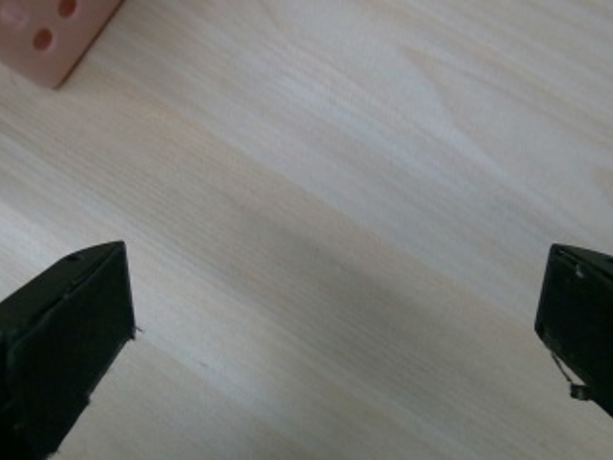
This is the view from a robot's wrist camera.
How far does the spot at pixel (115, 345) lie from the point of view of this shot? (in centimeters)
8.2 centimeters
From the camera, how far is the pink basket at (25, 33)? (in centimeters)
13.5 centimeters
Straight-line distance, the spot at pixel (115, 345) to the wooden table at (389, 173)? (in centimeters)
11.4 centimeters
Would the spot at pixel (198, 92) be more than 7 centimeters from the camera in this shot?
Yes
